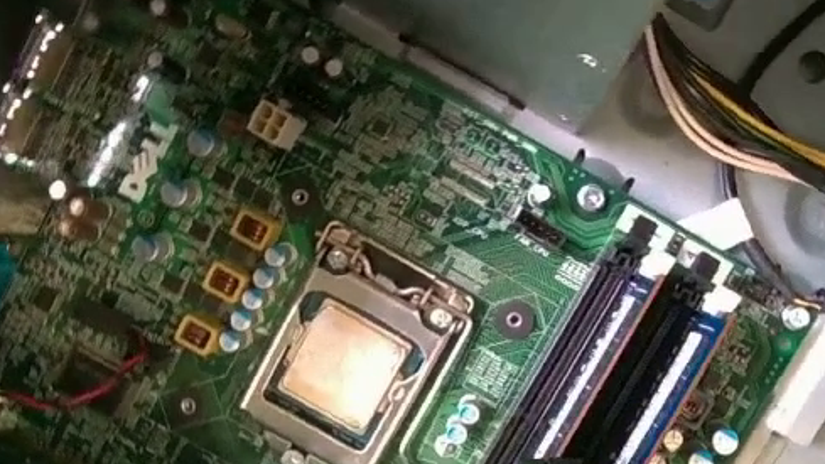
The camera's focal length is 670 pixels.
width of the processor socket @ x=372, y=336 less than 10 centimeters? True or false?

true

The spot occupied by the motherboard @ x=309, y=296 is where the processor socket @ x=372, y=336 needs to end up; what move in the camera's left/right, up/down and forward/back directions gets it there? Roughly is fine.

left: 2 centimeters, up: 1 centimeter and forward: 0 centimeters

